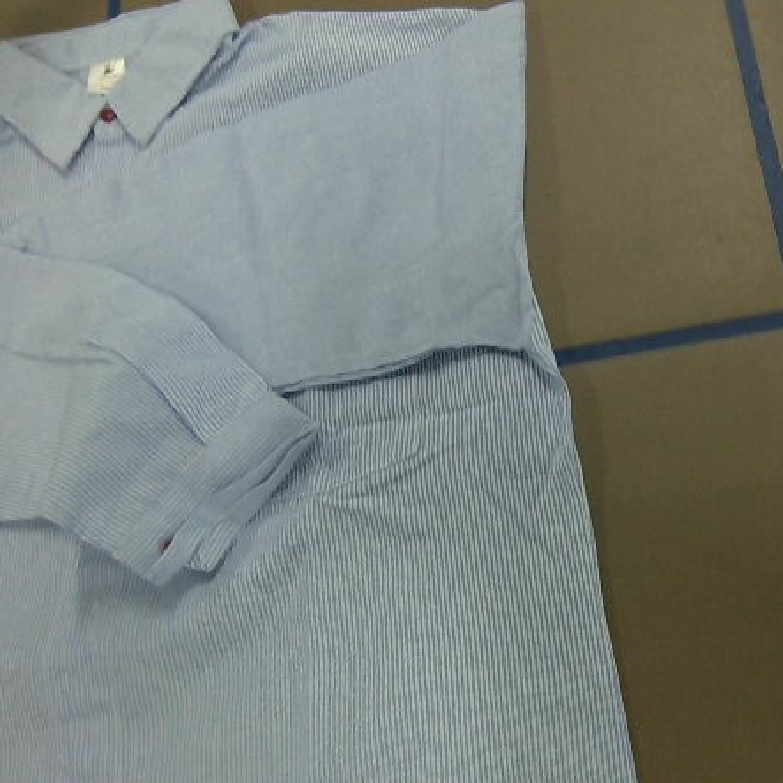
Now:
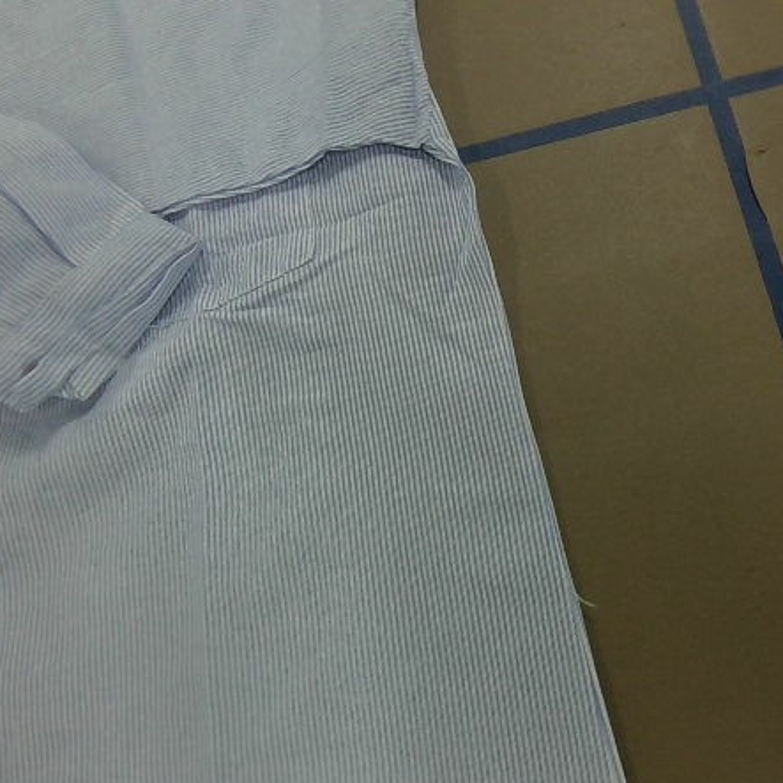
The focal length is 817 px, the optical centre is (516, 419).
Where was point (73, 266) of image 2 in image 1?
[203, 444]
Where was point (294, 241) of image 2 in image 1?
[401, 431]
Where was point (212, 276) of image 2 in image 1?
[325, 456]
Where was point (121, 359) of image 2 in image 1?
[241, 528]
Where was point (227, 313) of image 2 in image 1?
[338, 498]
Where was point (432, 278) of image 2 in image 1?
[525, 479]
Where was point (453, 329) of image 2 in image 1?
[542, 532]
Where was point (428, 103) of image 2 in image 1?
[531, 308]
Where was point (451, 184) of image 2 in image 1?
[547, 388]
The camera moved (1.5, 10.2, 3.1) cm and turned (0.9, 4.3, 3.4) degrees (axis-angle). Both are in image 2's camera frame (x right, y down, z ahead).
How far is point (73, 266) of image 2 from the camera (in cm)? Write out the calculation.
Same point in image 1: (203, 444)
Lens distortion: small
With the camera's turn undone = (203, 444) rotated by (-0.9, -4.3, -3.4) degrees = (133, 479)
Disparity in y = 479 - 266 = 213 px
Pixels from centre = 479 - 419 = 60 px
Depth = (focal length × move down - pixels from centre × move ahead) / disparity = (817 × 10.2 - 60 × 3.1) / 213 = (8333.4 - 186) / 213 = 8147.4 / 213 = 38.3 cm
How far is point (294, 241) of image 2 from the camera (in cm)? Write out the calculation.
Same point in image 1: (401, 431)
Lens distortion: small
With the camera's turn undone = (401, 431) rotated by (-0.9, -4.3, -3.4) degrees = (339, 453)
Disparity in y = 453 - 241 = 212 px
Pixels from centre = 453 - 419 = 34 px
Depth = (focal length × move down - pixels from centre × move ahead) / disparity = (817 × 10.2 - 34 × 3.1) / 212 = (8333.4 - 105.4) / 212 = 8228 / 212 = 38.8 cm
